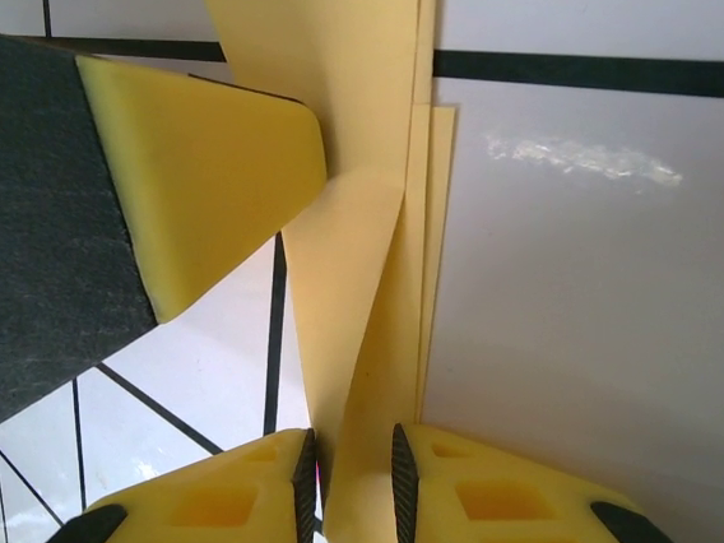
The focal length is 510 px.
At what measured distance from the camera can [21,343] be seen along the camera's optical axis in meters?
0.064

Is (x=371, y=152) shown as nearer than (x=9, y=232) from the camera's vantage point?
No

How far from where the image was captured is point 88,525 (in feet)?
0.196

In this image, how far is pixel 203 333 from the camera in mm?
128

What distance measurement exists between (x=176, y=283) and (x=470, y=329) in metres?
0.047

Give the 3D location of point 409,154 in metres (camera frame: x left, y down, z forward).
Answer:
(-0.008, -0.019, 0.082)

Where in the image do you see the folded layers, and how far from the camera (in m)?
(357, 274), 0.090 m

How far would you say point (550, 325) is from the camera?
0.250ft

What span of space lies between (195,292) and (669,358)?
0.212ft

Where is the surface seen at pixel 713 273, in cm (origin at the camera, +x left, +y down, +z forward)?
(-4.3, 0.0, 6.3)

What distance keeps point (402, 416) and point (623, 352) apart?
0.129 ft

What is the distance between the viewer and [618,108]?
6.5cm

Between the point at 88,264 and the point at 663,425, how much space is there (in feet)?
0.262

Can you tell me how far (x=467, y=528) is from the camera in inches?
2.34

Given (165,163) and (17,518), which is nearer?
(165,163)

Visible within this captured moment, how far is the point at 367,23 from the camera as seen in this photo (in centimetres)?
8.1

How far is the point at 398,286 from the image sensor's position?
0.285 ft

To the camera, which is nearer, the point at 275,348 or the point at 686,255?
the point at 686,255
